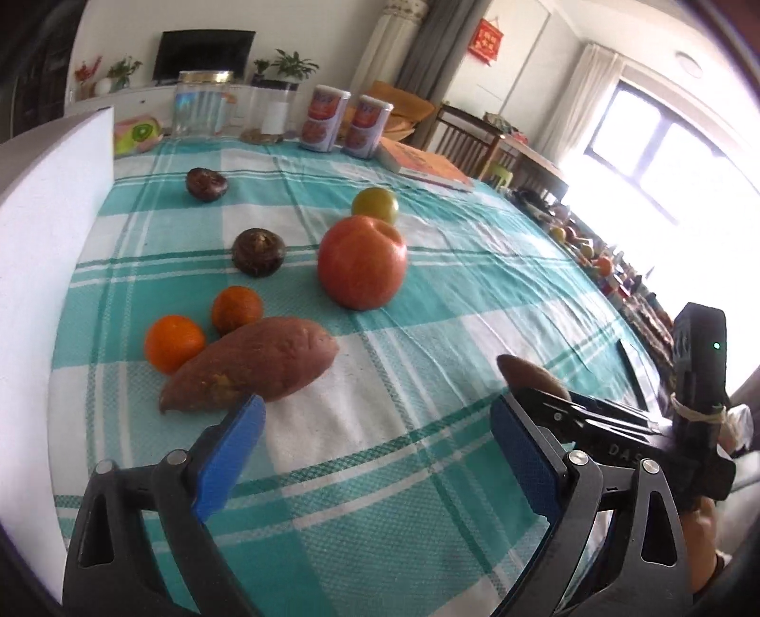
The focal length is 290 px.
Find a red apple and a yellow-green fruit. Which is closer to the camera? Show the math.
Red apple: pixel (362, 251), depth ≈ 18.3 cm
Yellow-green fruit: pixel (375, 202), depth ≈ 27.5 cm
Depths: 18.3 < 27.5
Answer: red apple
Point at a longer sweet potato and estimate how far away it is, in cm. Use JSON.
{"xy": [273, 356], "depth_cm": 12.3}
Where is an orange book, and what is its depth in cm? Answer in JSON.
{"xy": [407, 161], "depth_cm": 50.3}
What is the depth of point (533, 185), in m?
2.688
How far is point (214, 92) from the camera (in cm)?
29.4
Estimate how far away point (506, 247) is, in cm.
42.8
